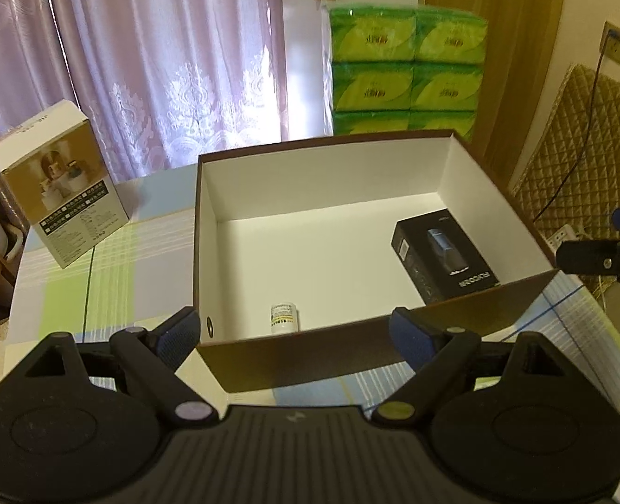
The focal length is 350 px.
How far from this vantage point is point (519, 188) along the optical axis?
87.7 centimetres

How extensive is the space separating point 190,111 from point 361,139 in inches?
43.75

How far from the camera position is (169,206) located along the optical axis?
19.62 inches

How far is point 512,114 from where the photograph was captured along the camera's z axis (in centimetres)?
77.1

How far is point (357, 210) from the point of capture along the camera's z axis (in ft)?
1.60

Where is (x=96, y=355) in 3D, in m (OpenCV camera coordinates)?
(-0.061, 0.031, 0.082)

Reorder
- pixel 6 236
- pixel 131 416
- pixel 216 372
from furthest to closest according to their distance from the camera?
pixel 6 236 > pixel 216 372 > pixel 131 416

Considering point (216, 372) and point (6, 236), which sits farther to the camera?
point (6, 236)

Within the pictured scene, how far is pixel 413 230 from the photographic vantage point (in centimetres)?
40.7

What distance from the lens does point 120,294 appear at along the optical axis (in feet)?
1.29

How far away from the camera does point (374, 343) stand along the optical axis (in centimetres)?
28.5

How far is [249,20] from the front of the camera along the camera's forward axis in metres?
1.06

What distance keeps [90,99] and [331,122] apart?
3.473ft

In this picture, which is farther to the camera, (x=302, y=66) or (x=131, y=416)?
(x=302, y=66)

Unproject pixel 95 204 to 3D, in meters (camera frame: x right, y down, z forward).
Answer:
(-0.296, -0.062, 0.410)

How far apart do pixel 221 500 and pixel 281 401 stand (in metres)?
0.31

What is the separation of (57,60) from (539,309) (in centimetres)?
148.2

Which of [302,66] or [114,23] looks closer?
[114,23]

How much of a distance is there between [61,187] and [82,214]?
0.183 feet

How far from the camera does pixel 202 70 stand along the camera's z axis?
1158 mm

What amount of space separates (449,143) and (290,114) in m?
1.07

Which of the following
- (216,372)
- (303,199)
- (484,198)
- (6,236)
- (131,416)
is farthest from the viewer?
(6,236)

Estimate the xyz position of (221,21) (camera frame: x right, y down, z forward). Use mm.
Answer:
(-321, -846, 1036)
